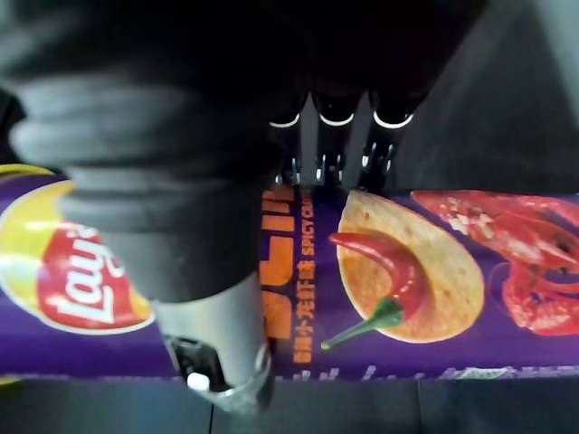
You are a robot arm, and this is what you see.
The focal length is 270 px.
Input: closest to cam between the point at (535, 290) and the point at (46, 38)?
Output: point at (46, 38)
Input: closest to cam between the point at (91, 143) and the point at (346, 340)?
Output: point at (91, 143)
Input: Please determine how far apart the point at (415, 214) and the point at (346, 340) are. [meters] Just the number.
Output: 0.049
Input: How far into the scene is the point at (308, 87), counting from the camera in meters? Just the number.
Output: 0.082
Input: I want to know how far the point at (541, 228) is from the camera. [meters] Just the number.
Output: 0.093
